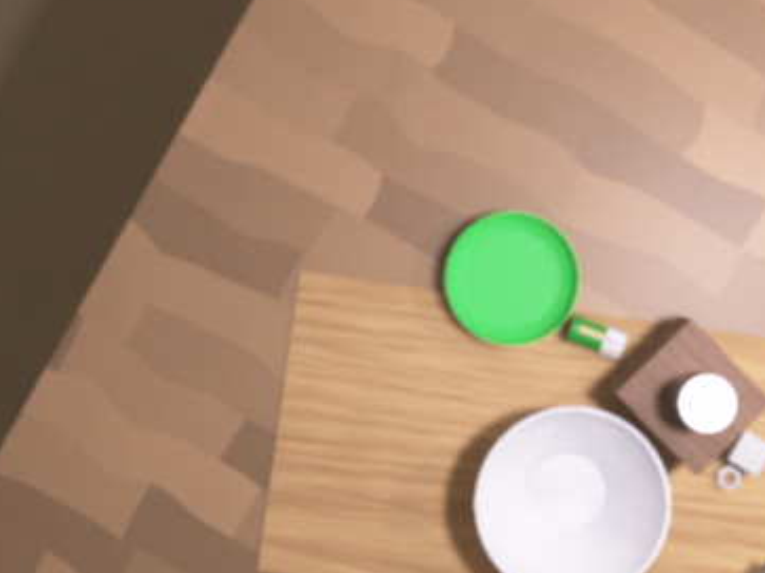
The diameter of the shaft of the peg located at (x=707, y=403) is 0.046 m.
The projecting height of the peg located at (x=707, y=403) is 0.049 m.
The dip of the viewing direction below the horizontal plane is 85 deg.
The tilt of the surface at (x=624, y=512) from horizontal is 49 deg.
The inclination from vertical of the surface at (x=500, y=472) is 36 deg.
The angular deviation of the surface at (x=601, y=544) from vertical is 41 deg.
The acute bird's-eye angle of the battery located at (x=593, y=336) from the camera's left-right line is 21 deg.
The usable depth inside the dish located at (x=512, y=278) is 0.020 m.
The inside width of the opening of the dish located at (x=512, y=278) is 0.117 m.
